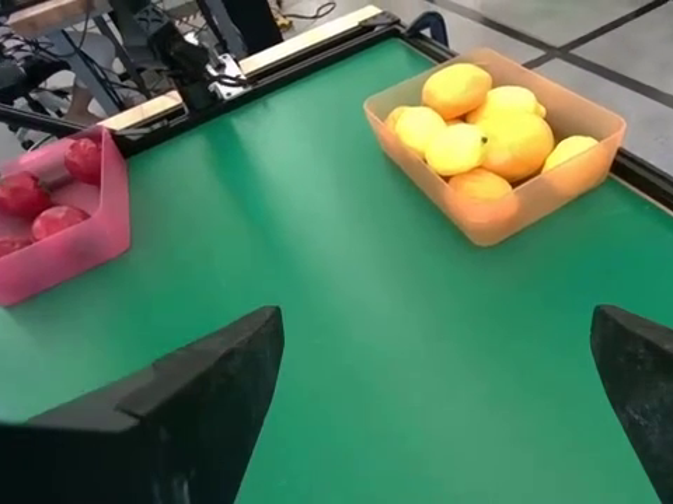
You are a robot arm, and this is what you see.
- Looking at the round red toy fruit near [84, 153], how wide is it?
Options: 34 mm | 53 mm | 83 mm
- 53 mm
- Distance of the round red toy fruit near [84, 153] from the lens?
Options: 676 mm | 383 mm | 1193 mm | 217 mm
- 676 mm
